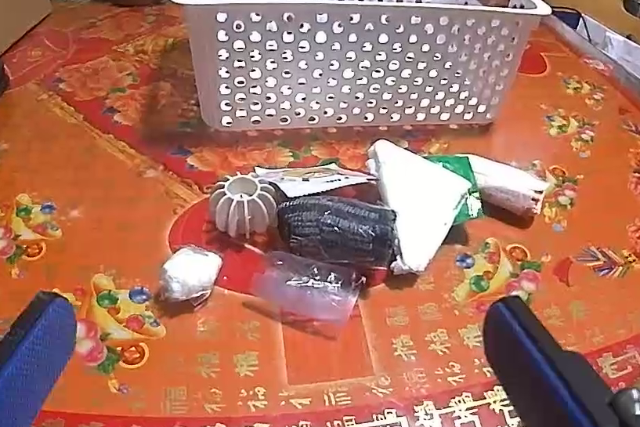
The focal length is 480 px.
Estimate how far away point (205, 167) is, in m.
0.372
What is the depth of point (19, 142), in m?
0.393
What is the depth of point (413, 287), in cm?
28.2
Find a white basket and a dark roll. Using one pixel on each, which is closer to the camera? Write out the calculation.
White basket: pixel (347, 46), depth ≈ 33.8 cm
Dark roll: pixel (336, 226), depth ≈ 26.4 cm
Compare the depths: 26.4 < 33.8
Closer: dark roll
